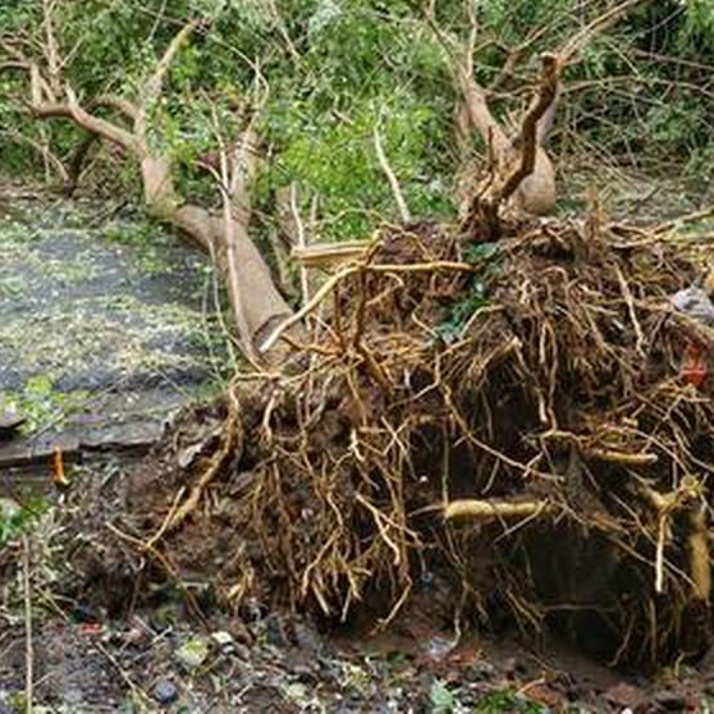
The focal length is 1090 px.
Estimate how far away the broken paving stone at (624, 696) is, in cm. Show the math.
Edges: (601, 697), (648, 697)
Real span ≈ 12.8 cm
Span in the image = 648 − 601 = 47 px
Depth = focal length × real span ÷ span in the image = 1090 × 12.8 ÷ 47 = 296.9 cm
